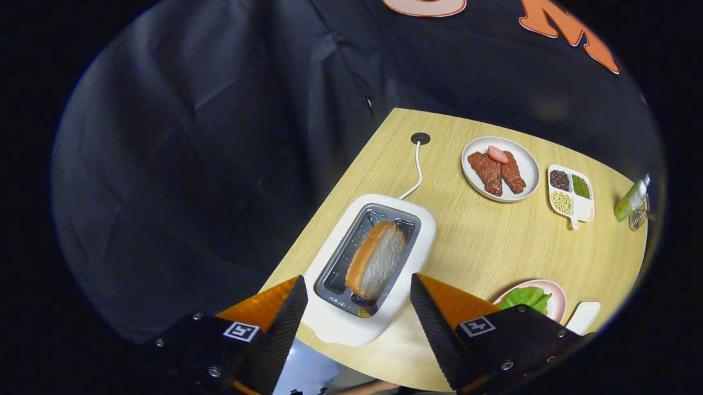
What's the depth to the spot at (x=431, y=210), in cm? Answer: 42.7
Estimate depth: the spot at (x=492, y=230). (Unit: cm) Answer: 35.6
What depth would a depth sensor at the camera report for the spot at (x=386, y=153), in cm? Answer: 56.5
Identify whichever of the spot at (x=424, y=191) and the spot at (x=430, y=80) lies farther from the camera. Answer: spot at (x=430, y=80)
